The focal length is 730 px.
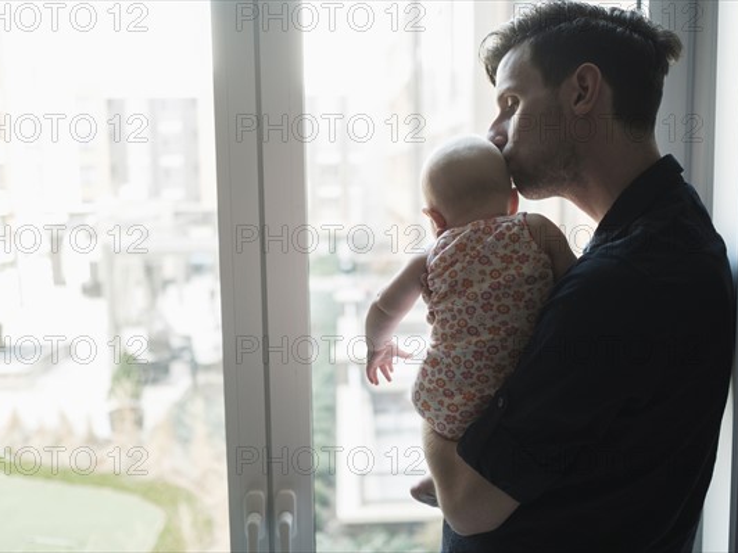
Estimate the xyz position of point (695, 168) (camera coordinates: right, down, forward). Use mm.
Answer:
(651, -216, 1448)

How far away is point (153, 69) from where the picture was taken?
55.0 inches

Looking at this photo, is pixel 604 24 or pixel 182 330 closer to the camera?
pixel 604 24

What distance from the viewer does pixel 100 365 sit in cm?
145

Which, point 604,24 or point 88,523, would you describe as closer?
point 604,24

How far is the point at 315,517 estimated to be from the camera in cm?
152

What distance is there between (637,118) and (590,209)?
0.16 metres

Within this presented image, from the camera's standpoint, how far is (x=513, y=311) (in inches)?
42.5

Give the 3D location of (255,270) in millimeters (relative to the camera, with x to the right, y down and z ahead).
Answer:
(-220, -11, 1417)

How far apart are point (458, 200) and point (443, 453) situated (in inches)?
15.5

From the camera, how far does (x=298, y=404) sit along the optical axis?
146 cm

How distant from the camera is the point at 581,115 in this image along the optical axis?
1119 millimetres

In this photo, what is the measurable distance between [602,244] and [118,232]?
91 centimetres

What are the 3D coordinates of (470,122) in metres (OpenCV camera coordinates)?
(0.20, -0.31, 1.46)

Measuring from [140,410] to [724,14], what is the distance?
53.5 inches

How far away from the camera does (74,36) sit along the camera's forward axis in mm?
1389

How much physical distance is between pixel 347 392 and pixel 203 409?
11.5 inches

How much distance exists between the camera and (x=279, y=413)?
4.77 ft

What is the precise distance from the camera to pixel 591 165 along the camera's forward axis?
115 cm

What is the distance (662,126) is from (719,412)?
2.03ft

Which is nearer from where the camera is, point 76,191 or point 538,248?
point 538,248
